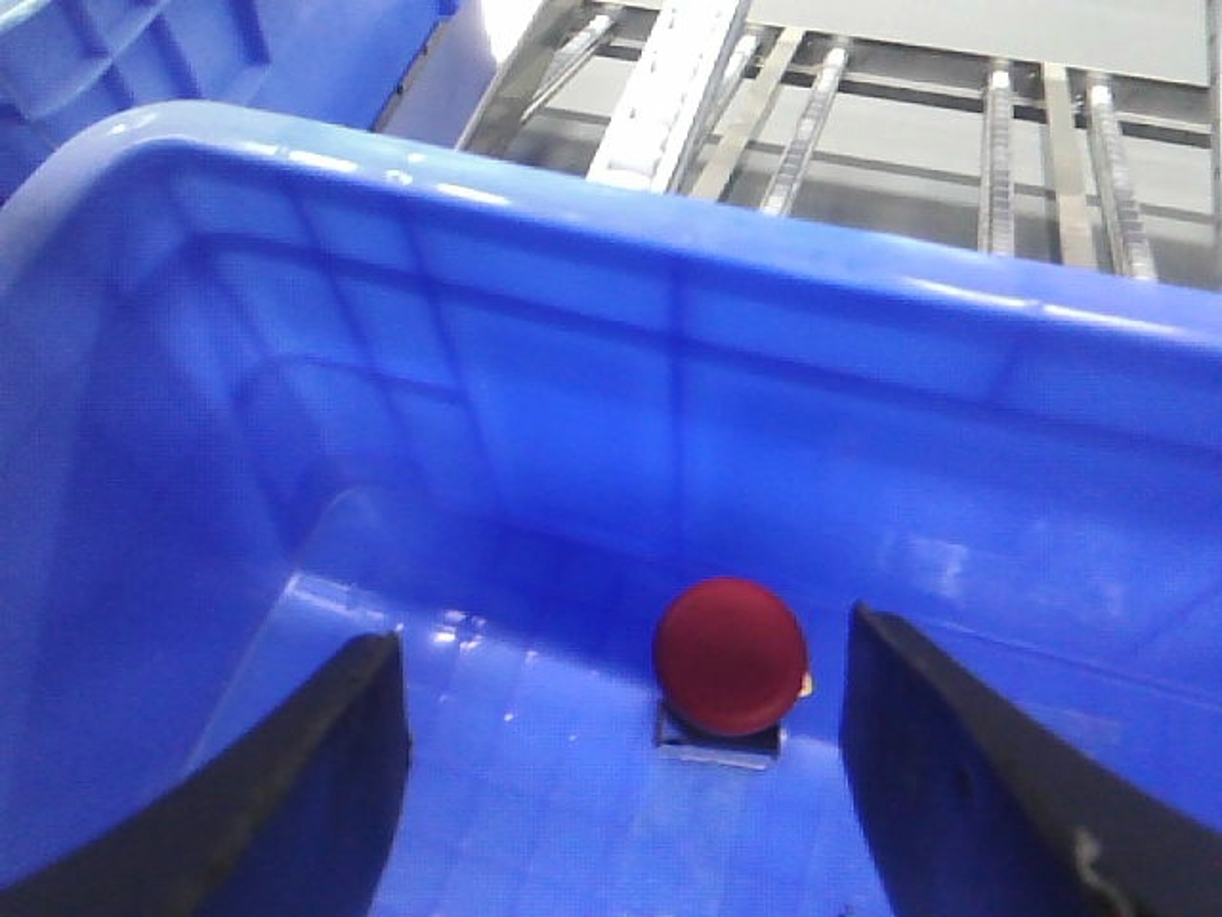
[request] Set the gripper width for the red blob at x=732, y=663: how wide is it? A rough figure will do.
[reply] approximately 4 centimeters
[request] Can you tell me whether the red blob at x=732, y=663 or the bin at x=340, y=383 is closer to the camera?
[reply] the red blob
